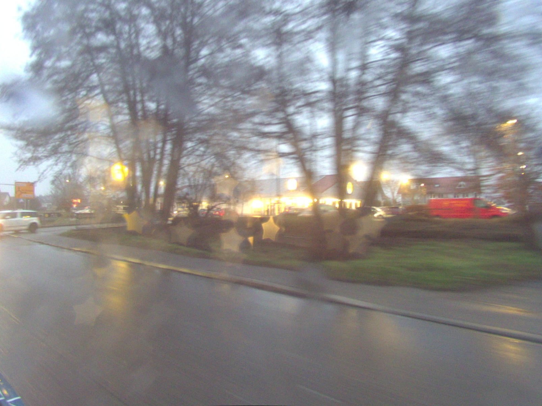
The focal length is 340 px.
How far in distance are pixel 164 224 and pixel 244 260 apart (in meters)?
5.11

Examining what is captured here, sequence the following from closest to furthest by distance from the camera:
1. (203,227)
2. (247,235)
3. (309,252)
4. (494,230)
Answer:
(494,230)
(309,252)
(247,235)
(203,227)

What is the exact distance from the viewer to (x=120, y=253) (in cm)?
1142

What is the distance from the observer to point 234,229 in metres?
19.9

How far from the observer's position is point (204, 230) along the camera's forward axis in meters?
22.1

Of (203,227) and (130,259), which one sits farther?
(203,227)

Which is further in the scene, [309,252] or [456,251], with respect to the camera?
[309,252]

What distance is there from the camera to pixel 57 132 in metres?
12.3

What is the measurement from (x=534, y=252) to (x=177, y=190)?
46.9 ft

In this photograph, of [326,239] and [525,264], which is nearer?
[525,264]

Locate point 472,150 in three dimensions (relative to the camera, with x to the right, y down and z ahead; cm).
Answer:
(430, -109, 747)

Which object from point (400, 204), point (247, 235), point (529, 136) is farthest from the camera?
point (247, 235)

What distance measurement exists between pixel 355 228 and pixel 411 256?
2.46 meters

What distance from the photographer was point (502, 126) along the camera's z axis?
7.75 meters

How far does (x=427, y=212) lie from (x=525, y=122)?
33.6ft

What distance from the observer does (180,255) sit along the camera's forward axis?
35.4 ft

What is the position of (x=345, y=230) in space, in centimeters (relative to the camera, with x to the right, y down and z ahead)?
(251, 90, 1152)

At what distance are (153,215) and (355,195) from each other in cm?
1167

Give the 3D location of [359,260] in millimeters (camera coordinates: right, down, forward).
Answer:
(2761, 1755, 10796)

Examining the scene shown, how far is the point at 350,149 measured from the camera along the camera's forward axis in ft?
40.5

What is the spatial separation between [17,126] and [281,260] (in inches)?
456

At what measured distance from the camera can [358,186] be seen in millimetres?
11381

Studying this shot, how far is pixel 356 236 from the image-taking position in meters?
10.8
